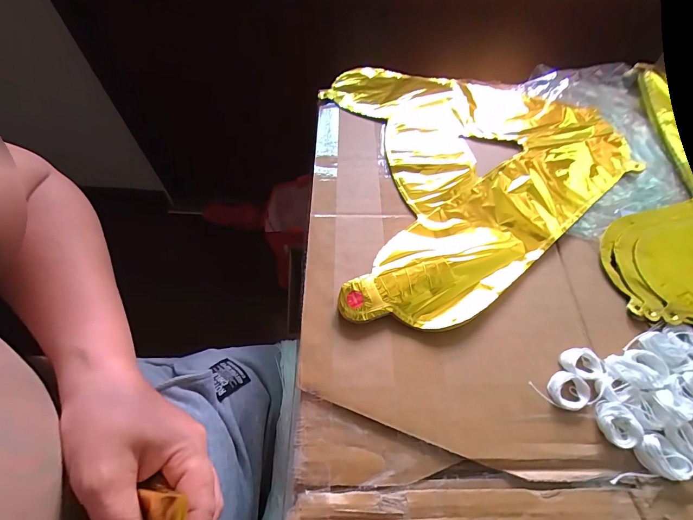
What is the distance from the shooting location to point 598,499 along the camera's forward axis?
25.2 centimetres

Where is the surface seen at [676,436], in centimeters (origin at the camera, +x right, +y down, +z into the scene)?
(24.5, 13.1, 26.5)

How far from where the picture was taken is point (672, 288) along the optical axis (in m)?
0.333

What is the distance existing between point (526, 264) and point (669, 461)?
17.6cm

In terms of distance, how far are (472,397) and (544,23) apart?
3.708 feet

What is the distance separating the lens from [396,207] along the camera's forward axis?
39.4 centimetres

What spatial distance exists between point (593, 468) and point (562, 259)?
0.602 ft

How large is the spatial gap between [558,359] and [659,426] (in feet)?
0.254

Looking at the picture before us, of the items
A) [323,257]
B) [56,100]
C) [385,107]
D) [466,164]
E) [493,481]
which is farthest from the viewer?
[56,100]

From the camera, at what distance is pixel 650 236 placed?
0.367 m

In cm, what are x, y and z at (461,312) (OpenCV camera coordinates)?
(9.9, 4.6, 31.0)

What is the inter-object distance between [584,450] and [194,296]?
1339 mm

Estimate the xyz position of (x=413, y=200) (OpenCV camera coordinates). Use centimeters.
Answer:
(7.6, -6.7, 40.3)

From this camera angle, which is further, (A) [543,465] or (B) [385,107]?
(B) [385,107]

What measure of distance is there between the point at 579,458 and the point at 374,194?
0.296 metres

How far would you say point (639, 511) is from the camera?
0.248 m

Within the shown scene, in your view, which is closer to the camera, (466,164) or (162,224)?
(466,164)

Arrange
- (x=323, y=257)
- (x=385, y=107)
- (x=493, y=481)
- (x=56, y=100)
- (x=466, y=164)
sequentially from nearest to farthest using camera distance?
(x=493, y=481) < (x=323, y=257) < (x=466, y=164) < (x=385, y=107) < (x=56, y=100)

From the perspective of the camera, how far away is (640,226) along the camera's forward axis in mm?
373

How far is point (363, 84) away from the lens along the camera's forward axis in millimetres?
538

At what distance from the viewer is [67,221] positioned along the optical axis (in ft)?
0.941

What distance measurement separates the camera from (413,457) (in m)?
0.268

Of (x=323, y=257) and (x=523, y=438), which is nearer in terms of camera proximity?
(x=523, y=438)
